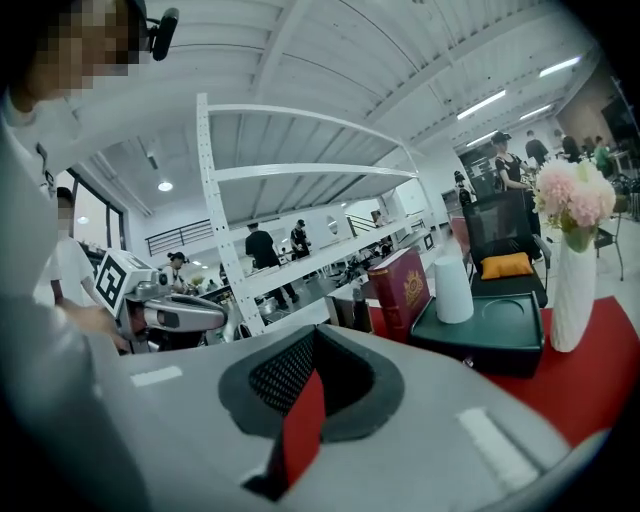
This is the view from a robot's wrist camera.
Compare pixel <253, 314> with pixel <410, 148>: which one is closer to the camera? Answer in JSON.
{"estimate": "pixel <253, 314>"}
Compute the norm of the vector from the red book located at <401, 289> to pixel <367, 238>. (Unit: inches) Answer in JSON.
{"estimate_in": 20.0}
How far are pixel <410, 148> and pixel <400, 202> from each other? (Unit: inches) Answer in JSON.
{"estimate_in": 107.6}
